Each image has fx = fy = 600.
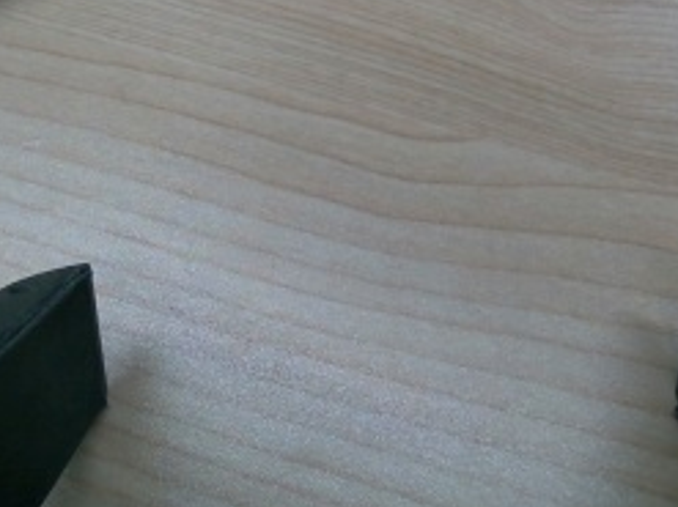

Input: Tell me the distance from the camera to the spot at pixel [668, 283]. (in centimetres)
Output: 10.5
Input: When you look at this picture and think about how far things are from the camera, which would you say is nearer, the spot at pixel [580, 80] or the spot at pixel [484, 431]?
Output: spot at pixel [484, 431]
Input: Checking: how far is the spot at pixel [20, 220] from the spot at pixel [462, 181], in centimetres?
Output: 8.4
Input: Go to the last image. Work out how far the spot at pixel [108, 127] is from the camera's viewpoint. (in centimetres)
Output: 12.0
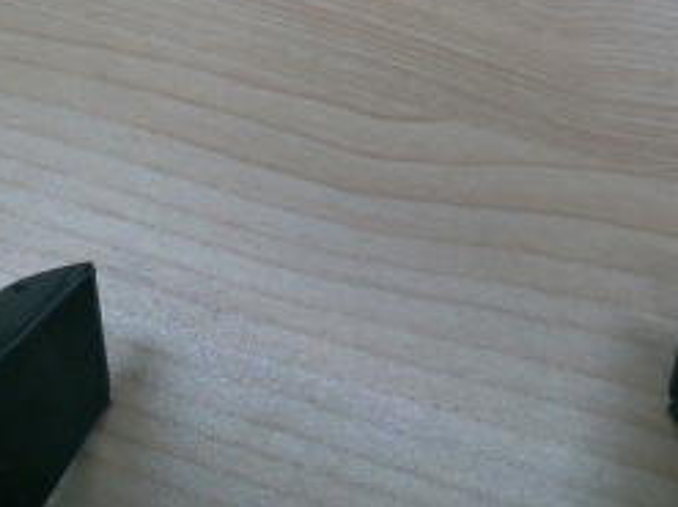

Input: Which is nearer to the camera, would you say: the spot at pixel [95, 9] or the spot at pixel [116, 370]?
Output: spot at pixel [116, 370]
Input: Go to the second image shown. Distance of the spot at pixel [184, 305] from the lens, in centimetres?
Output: 10.5
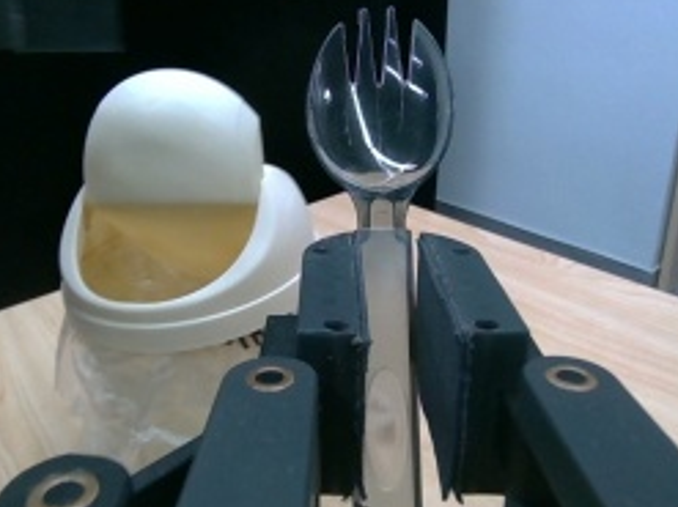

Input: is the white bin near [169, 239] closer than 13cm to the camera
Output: nope
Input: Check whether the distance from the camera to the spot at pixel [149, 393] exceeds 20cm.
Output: yep
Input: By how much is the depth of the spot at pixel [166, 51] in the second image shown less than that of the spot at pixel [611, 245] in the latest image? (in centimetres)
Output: 150.5
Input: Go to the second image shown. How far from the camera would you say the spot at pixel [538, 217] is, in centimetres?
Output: 11.1
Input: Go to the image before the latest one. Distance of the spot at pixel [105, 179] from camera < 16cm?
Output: yep
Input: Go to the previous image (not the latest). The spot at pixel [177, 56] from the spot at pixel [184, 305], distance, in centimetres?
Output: 5.8
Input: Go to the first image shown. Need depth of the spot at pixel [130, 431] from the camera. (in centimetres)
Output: 9.6
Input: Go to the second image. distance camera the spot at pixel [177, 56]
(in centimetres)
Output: 12.9
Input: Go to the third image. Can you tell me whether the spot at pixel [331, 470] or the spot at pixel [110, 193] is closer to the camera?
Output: spot at pixel [331, 470]
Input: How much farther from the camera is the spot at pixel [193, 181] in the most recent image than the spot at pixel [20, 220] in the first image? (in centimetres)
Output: 16.7
